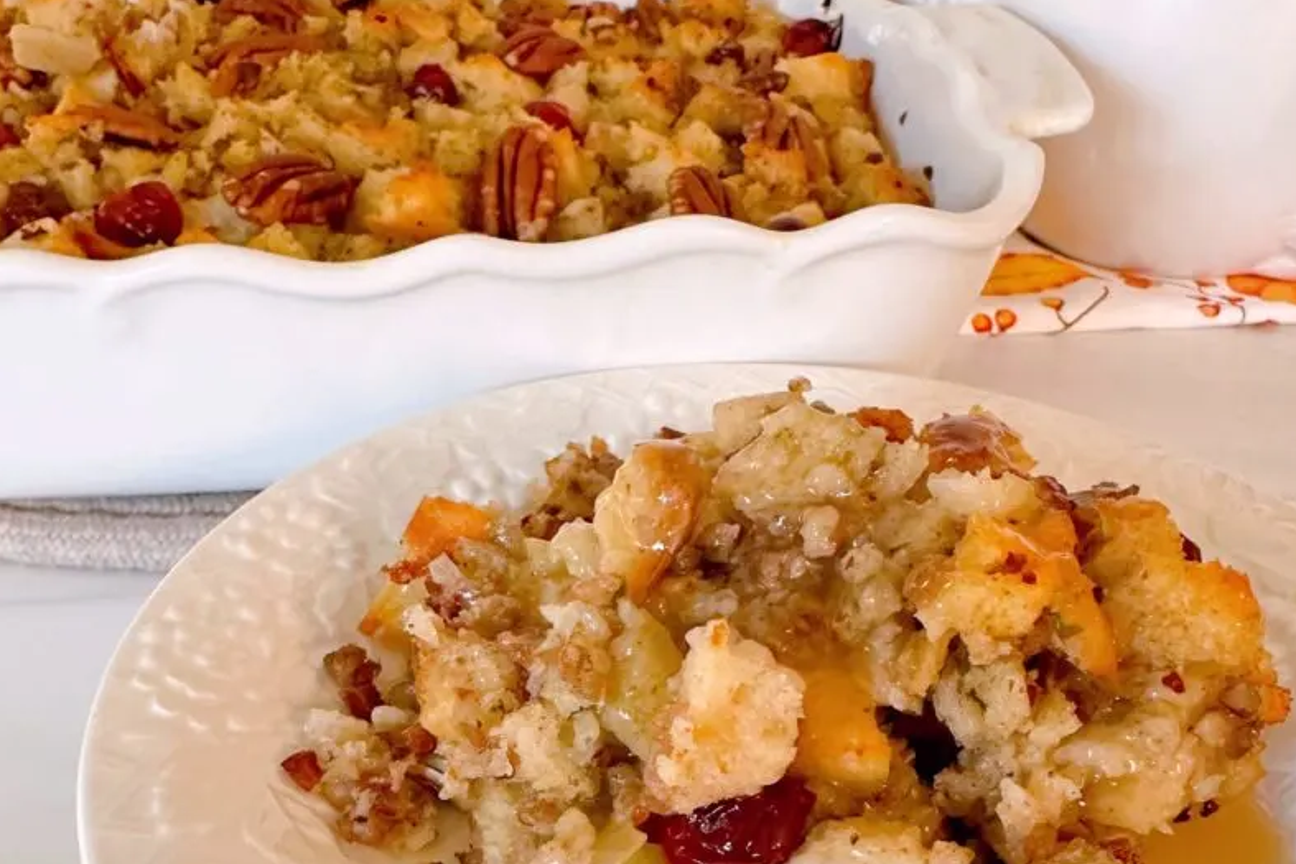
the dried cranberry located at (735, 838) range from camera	30.6 cm
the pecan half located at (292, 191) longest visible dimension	2.6 cm
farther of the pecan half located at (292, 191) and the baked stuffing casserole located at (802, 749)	the pecan half
